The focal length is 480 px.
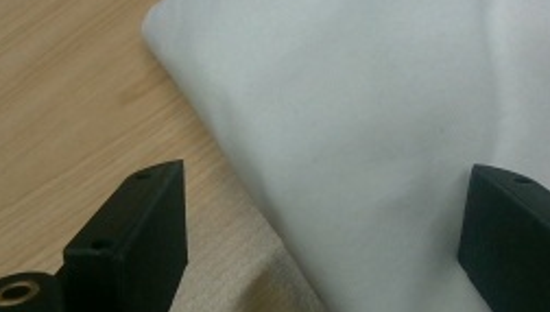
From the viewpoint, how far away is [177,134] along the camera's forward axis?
147mm

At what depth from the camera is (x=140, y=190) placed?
0.292ft

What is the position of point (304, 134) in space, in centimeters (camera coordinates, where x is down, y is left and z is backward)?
(-0.5, -0.7, -10.7)

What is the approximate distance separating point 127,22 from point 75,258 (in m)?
0.130

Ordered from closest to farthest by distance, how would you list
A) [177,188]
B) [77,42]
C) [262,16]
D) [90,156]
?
1. [177,188]
2. [262,16]
3. [90,156]
4. [77,42]

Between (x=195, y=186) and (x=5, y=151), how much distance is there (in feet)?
0.249

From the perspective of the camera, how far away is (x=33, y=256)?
14.0 cm

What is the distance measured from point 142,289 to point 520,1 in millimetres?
107

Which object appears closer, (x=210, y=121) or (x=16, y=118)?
(x=210, y=121)

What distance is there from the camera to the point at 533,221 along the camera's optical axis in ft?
0.221

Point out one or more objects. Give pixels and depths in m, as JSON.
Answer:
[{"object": "cloth", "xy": [472, 60], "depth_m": 0.107}]

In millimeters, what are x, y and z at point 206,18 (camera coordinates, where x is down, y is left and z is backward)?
(-39, 19, -134)

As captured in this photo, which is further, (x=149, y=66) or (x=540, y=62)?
(x=149, y=66)

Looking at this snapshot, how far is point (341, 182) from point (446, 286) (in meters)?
0.029

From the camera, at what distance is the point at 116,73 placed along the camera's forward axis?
0.167 m

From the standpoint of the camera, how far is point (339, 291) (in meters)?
0.094

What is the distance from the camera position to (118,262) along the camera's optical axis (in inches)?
2.67

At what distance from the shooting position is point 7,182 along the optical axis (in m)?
0.157
